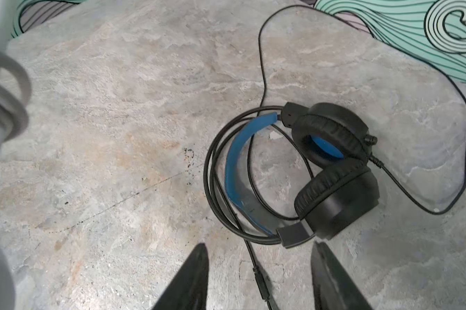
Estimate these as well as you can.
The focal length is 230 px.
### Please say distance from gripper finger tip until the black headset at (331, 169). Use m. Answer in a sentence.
Right now, the black headset at (331, 169) is 0.177 m from the gripper tips.

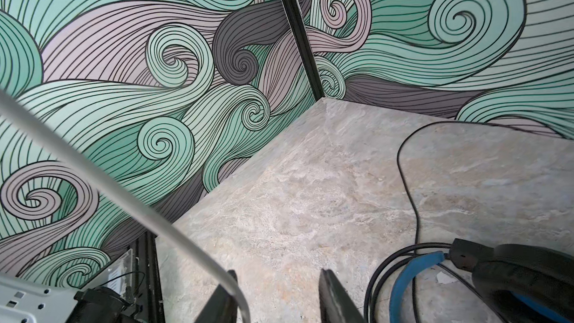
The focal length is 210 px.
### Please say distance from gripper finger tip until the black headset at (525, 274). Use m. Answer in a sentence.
Right now, the black headset at (525, 274) is 0.257 m from the gripper tips.

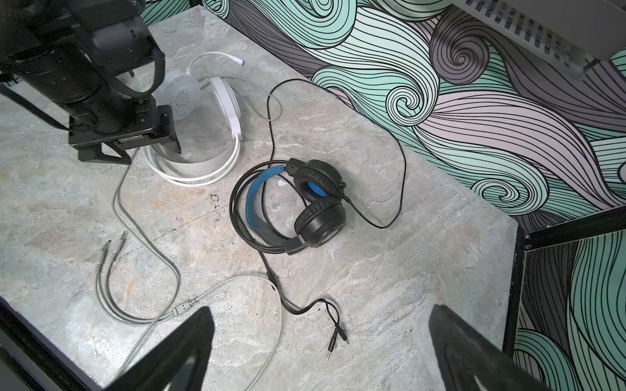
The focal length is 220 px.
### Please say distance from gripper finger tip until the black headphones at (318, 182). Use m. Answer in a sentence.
Right now, the black headphones at (318, 182) is 0.324 m from the gripper tips.

